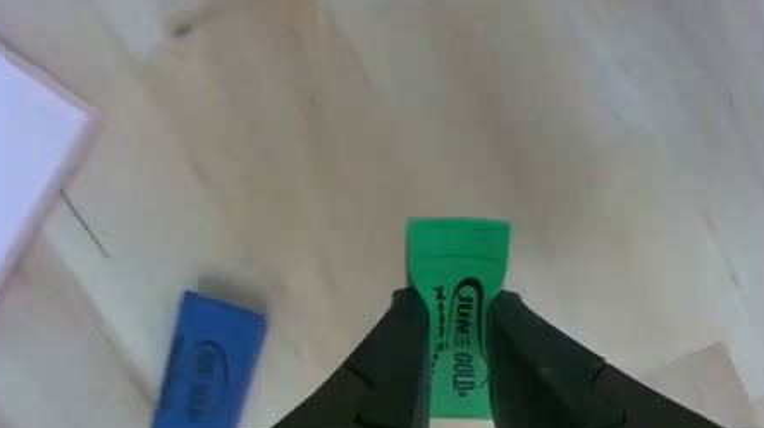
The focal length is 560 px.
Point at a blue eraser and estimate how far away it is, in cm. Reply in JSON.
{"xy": [195, 365], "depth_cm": 13.7}
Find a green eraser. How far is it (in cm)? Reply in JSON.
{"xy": [455, 313], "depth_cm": 11.1}
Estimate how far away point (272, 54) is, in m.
0.122
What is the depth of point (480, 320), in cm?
11.1
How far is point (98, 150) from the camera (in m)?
0.130
